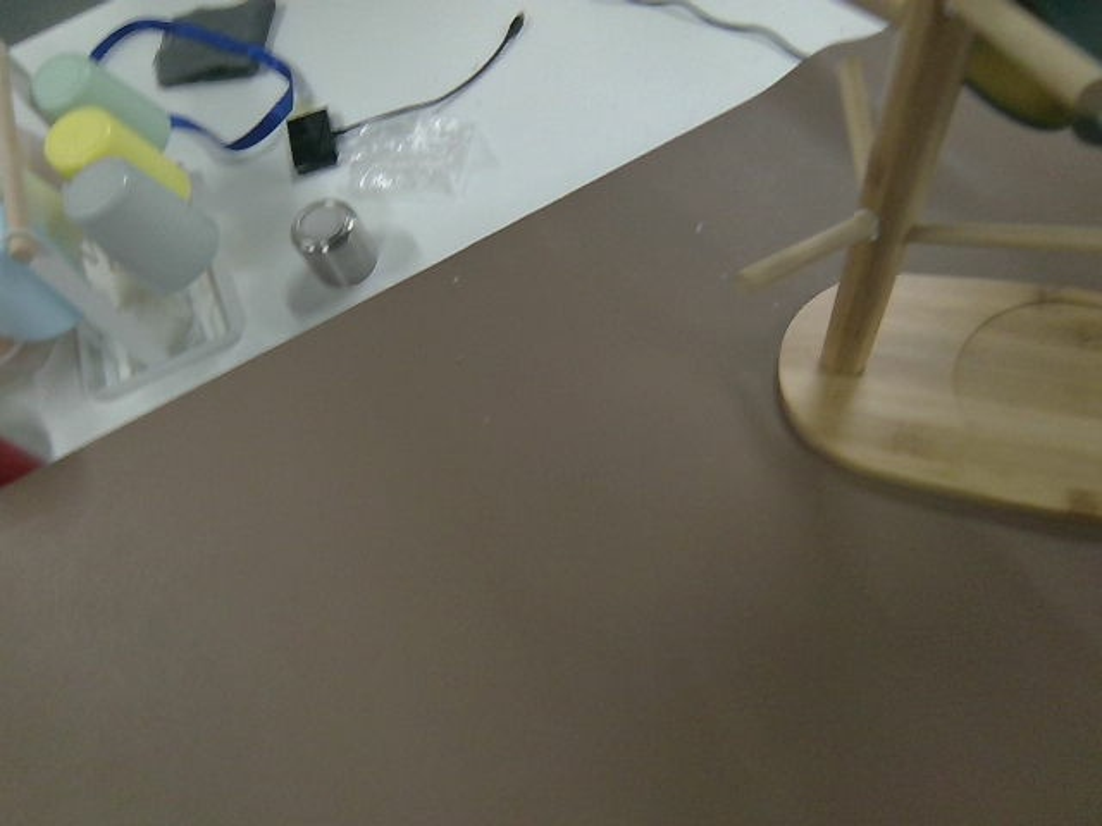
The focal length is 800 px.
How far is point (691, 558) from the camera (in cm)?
42.0
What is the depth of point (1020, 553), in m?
0.40
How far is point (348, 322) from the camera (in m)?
0.53
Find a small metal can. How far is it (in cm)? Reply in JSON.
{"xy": [333, 240], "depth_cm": 66.4}
